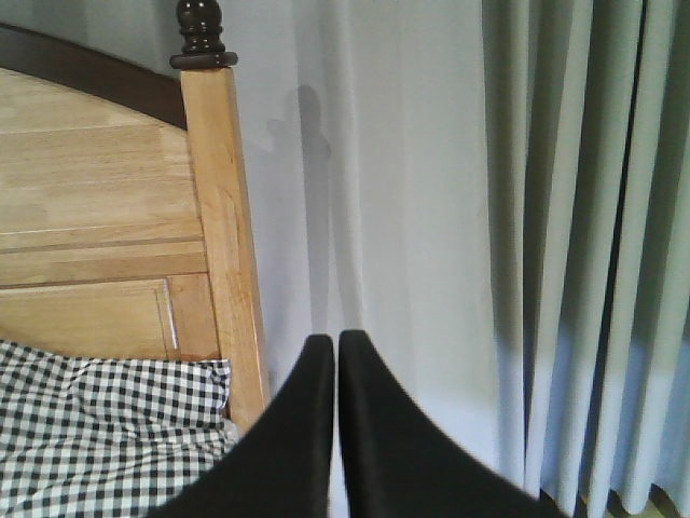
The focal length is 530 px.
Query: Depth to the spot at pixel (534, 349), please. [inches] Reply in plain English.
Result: The z-distance from the camera to the spot at pixel (534, 349) is 42.1 inches.
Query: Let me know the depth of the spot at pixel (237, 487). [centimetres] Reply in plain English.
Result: In this image, the depth of the spot at pixel (237, 487) is roughly 6.5 centimetres.
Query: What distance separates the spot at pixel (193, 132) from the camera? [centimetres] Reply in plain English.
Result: From the lens, the spot at pixel (193, 132) is about 73.8 centimetres away.
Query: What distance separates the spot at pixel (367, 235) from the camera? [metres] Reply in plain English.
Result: In this image, the depth of the spot at pixel (367, 235) is roughly 0.866 metres.
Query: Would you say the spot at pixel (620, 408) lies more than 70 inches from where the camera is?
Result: no
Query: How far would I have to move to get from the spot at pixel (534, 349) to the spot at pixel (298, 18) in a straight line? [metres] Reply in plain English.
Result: The segment joining the spot at pixel (534, 349) and the spot at pixel (298, 18) has a length of 0.758 metres.
